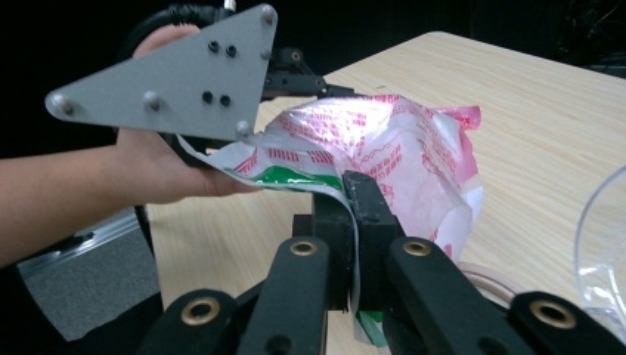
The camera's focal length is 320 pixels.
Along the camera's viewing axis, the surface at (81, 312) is 108.2 cm out.
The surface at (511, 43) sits 134.7 cm from the camera.
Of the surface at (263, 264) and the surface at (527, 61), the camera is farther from the surface at (527, 61).
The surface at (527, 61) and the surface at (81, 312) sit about 141.3 cm from each other.
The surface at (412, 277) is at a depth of 6.2 cm.
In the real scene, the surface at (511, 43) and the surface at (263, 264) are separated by 151.4 cm, point to point.
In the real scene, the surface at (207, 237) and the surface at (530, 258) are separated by 30.3 cm, point to point.
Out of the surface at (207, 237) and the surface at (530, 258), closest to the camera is the surface at (530, 258).
